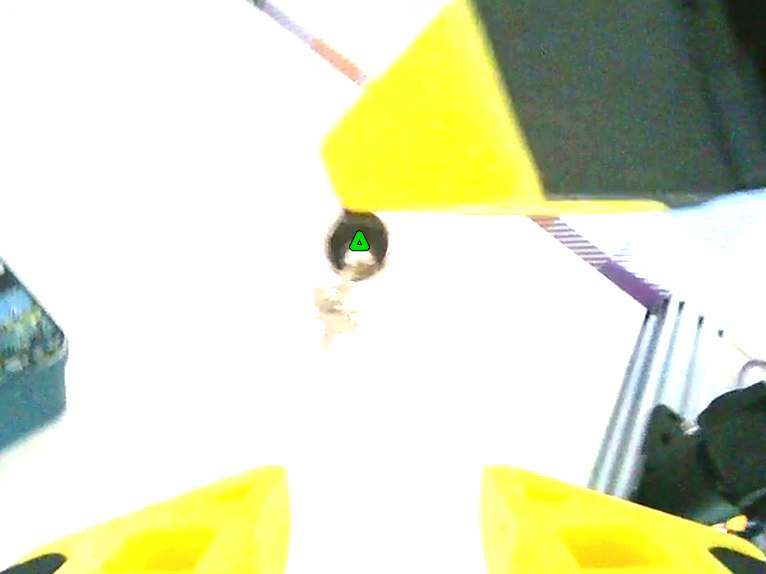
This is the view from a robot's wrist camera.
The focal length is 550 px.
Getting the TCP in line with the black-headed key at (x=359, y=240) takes 0.2 inches left and 1.3 inches up.
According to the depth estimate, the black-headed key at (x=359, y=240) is 4.3 inches from the camera.
